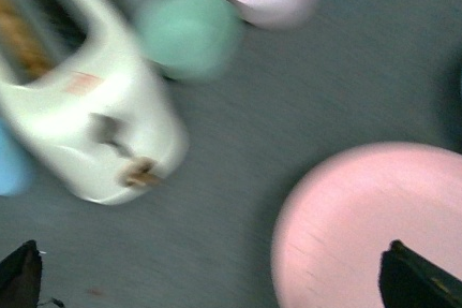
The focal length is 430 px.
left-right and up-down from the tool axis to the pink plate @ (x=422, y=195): 22.9 centimetres to the right / 15.2 centimetres down
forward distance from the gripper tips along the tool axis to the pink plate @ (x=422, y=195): 25.2 centimetres
